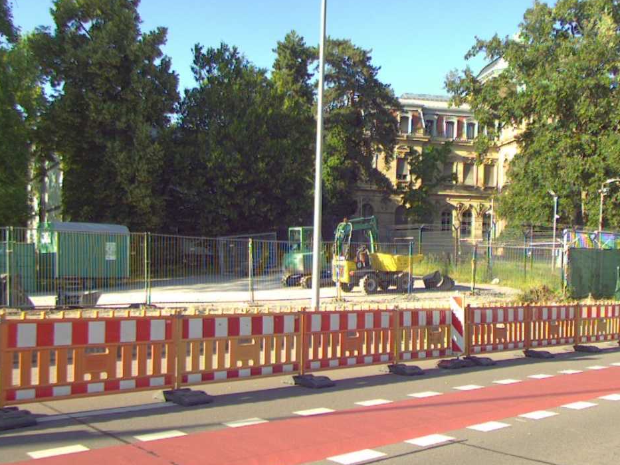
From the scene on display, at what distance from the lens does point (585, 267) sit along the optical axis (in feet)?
84.7

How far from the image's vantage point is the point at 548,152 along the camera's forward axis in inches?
1940

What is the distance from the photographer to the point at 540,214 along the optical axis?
57290mm

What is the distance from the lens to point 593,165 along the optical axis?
147ft

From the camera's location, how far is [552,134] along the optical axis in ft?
159

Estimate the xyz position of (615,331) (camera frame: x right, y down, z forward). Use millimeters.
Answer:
(8088, 2368, 15968)

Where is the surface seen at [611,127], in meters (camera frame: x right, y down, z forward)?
(23.51, -7.21, 47.92)

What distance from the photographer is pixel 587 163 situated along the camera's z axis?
43.7 metres

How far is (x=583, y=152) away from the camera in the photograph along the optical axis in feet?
150

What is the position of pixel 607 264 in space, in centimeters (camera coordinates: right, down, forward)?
(1312, 131, 2674)

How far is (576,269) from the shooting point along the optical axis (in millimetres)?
25496

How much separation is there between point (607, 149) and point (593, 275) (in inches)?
985

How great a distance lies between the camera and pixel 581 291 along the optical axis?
22.8 metres
